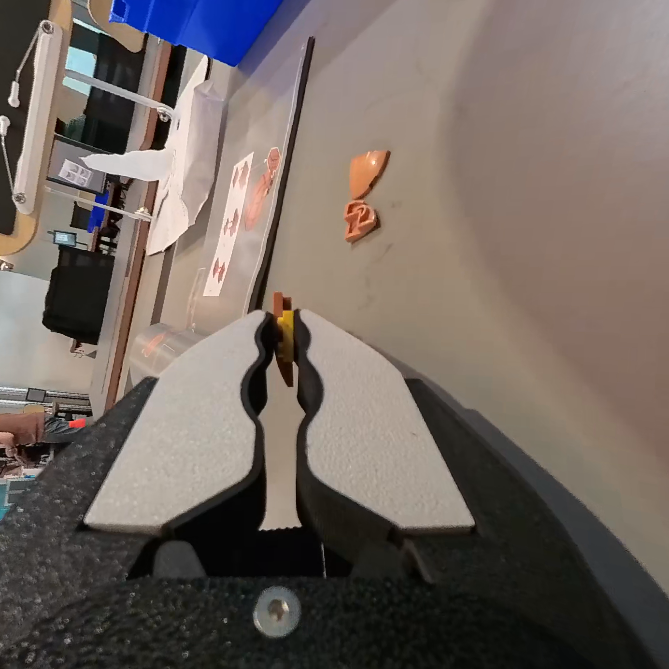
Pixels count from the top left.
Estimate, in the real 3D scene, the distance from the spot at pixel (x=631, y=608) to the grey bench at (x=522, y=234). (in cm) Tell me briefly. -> About 8.3 cm, straight-line.
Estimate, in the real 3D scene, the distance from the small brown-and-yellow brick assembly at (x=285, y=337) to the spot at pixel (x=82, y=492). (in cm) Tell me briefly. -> About 7.3 cm, straight-line.
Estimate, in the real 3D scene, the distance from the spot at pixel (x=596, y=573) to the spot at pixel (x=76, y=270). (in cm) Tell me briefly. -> About 285.9 cm, straight-line.
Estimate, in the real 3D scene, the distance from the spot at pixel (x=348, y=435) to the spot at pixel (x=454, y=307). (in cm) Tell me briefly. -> About 6.0 cm, straight-line.
